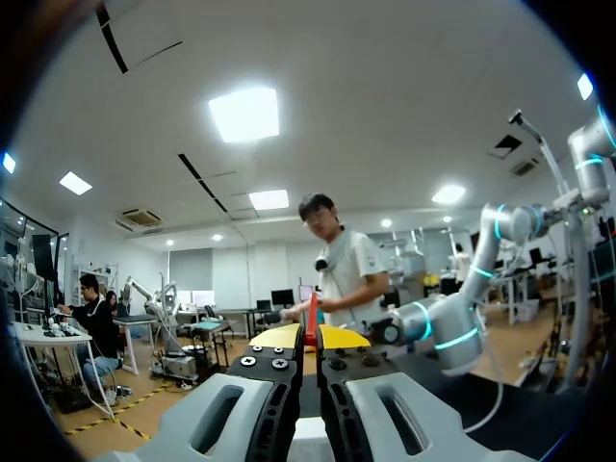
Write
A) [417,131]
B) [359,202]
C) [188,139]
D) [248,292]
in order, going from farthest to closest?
[248,292] → [359,202] → [417,131] → [188,139]

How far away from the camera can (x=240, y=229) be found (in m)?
4.07

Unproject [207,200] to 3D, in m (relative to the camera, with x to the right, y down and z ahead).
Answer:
(-1.693, -0.599, 2.939)

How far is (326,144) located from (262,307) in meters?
3.73

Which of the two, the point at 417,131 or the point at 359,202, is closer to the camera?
the point at 417,131

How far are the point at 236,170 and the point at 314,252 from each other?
3.24m

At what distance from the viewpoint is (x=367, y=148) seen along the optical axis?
2238 millimetres

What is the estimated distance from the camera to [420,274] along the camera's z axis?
7.479ft

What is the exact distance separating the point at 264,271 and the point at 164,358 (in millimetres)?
3503

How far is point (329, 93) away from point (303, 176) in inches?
54.61

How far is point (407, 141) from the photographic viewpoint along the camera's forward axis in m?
2.10

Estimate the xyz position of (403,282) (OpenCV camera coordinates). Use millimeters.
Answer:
(1159, 568, 2375)

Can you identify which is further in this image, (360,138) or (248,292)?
(248,292)

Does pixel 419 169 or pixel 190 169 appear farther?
pixel 419 169

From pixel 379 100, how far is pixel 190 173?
2341 mm

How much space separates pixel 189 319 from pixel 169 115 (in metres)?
4.82

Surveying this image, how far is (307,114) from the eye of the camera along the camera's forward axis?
1657 mm

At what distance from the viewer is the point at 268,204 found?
336.7 cm

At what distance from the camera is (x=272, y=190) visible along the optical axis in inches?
117.21

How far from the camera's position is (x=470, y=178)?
9.843ft

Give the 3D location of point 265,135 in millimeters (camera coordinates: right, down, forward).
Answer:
(-456, -987, 1747)

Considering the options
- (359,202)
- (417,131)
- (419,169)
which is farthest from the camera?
(359,202)

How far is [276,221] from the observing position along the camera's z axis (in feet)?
13.08
